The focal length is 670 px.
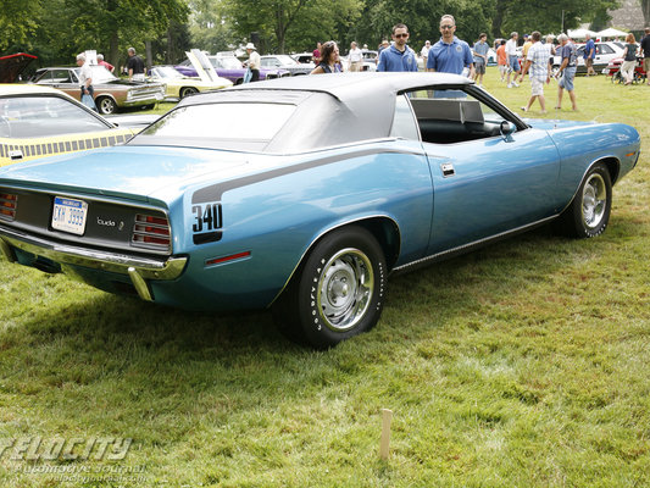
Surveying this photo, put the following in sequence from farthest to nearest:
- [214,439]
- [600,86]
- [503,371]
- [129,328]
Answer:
1. [600,86]
2. [129,328]
3. [503,371]
4. [214,439]

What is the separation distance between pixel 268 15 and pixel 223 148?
159 feet

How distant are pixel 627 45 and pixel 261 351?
841 inches

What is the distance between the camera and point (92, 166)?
3581mm

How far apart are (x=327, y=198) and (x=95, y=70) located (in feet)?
55.8

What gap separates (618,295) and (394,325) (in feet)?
5.04

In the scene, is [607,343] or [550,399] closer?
[550,399]

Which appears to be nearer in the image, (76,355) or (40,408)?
(40,408)

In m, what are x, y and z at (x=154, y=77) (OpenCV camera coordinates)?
(-5.40, -5.27, 21.24)

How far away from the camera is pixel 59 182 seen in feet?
11.2

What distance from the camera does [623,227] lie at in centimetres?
604

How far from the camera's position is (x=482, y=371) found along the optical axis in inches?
135

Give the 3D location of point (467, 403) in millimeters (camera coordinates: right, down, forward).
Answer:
(654, 730, 3099)

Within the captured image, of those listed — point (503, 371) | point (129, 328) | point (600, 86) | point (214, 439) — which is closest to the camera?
point (214, 439)

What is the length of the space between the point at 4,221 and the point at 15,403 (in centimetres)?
113

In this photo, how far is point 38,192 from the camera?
354 cm

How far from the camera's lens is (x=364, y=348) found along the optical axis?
3.69 m

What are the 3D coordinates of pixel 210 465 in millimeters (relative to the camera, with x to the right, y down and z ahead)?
(-454, 876, 2660)

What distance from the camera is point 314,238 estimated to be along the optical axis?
342 centimetres

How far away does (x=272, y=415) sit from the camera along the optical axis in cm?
303

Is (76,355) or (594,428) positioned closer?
(594,428)

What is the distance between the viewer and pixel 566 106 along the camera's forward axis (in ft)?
50.1

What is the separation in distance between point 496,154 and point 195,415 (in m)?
2.71
